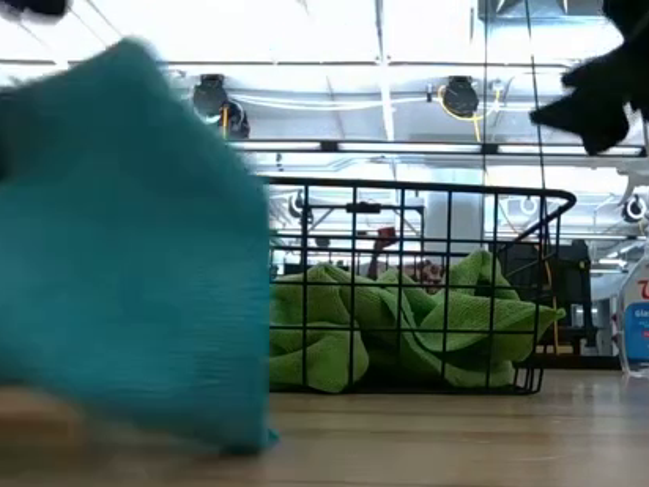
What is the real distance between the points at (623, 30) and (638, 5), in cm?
2.7
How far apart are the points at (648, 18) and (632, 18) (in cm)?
7.2
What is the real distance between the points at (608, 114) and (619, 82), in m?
0.089
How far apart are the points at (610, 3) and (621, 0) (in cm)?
1.2
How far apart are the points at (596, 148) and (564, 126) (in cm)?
6.5
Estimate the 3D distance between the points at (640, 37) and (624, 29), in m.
0.087
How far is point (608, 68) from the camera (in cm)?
34.8
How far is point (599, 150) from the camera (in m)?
0.459
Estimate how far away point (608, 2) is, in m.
0.416
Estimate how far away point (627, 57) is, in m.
0.348
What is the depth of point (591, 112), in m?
0.423
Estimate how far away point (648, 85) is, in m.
0.342
